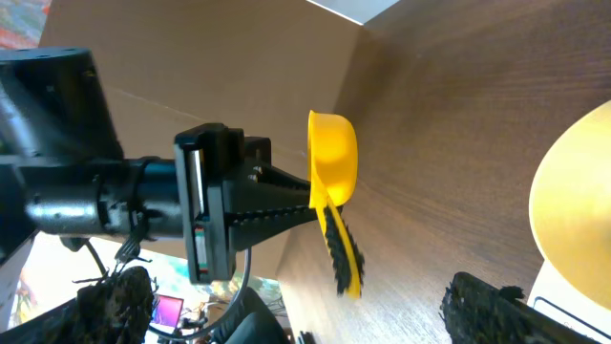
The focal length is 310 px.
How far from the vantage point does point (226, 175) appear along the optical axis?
199 millimetres

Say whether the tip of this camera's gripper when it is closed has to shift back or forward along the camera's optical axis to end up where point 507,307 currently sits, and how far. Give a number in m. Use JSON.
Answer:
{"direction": "back", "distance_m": 0.025}

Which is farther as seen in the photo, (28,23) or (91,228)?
(28,23)

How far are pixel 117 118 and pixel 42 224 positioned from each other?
724mm

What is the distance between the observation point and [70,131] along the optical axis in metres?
0.182

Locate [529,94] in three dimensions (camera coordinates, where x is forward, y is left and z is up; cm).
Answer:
(32.1, -23.7, 8.1)

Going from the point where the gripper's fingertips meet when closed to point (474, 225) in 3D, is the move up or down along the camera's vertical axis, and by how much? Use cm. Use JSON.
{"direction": "down", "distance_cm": 2.5}

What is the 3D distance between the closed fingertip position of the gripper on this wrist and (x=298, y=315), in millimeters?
691

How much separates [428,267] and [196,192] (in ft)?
1.018

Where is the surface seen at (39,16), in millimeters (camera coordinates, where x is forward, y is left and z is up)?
(1732, 1483, 870)

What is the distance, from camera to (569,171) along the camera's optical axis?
0.195 meters

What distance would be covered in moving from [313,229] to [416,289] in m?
0.414

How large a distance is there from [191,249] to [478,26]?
46.2 centimetres

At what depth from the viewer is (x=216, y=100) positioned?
0.855m

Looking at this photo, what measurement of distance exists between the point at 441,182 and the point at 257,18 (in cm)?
68.5

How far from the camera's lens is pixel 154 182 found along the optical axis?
0.198m

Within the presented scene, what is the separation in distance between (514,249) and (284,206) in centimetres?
23.1

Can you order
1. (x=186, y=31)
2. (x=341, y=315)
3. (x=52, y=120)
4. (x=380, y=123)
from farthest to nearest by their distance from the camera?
1. (x=186, y=31)
2. (x=380, y=123)
3. (x=341, y=315)
4. (x=52, y=120)

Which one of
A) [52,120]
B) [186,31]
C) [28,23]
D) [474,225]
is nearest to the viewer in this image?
[52,120]

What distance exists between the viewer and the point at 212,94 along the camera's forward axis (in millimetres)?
851

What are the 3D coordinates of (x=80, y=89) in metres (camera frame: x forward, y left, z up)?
(0.180, 0.130, 0.048)

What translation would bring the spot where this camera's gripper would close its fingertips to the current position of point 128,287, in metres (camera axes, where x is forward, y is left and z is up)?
(-0.012, 0.047, 0.004)

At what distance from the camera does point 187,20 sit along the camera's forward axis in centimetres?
81.2

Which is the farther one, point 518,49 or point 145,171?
point 518,49

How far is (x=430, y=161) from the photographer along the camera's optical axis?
440 millimetres

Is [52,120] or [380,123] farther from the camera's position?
[380,123]

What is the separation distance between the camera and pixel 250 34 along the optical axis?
0.845 metres
